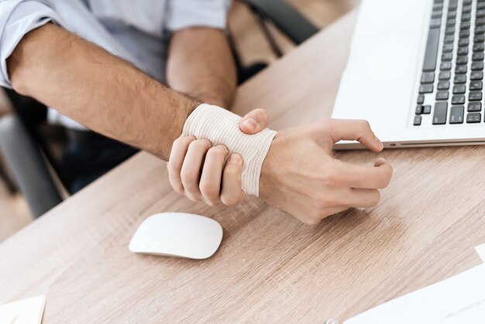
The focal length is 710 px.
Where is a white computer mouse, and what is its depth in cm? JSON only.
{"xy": [177, 236], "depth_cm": 87.3}
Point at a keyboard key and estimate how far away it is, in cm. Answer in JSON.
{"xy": [431, 50], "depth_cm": 94.0}
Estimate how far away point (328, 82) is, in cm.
101.5
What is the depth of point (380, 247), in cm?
80.1
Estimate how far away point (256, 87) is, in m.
1.089
